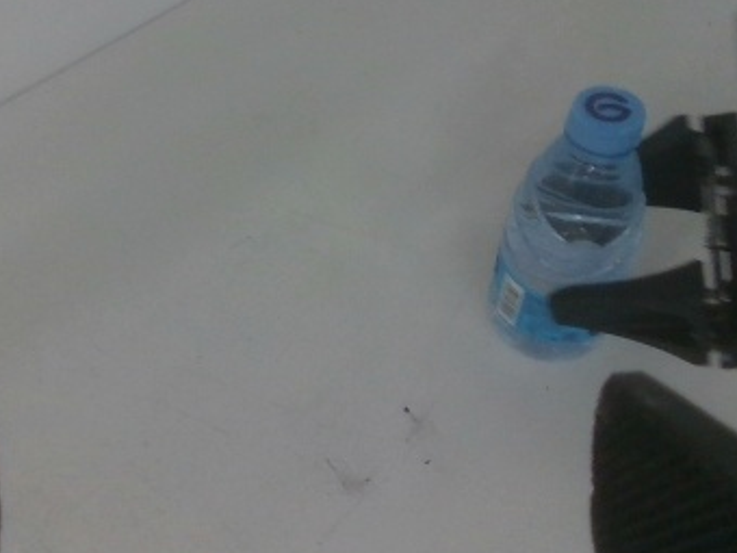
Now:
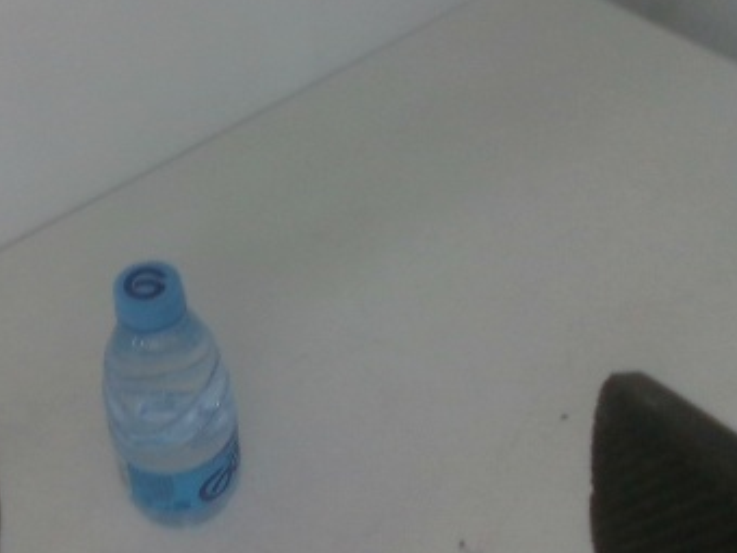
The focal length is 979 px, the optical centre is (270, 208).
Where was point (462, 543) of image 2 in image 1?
[407, 409]
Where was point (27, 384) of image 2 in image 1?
out of view
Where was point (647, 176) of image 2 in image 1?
[588, 45]
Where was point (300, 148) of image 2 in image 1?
[238, 29]
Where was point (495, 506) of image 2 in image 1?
[439, 372]
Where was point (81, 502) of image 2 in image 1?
[28, 389]
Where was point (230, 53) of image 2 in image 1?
out of view
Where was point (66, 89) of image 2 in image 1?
out of view
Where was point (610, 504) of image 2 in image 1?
on the gripper
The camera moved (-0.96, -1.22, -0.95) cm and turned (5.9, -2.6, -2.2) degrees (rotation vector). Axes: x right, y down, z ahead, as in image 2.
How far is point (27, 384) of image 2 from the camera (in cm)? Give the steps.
In image 1: out of view, so can't triangulate
Depth by eye ≈ 61.3 cm
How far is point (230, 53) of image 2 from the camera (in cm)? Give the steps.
In image 1: out of view, so can't triangulate
Depth by eye ≈ 73.8 cm
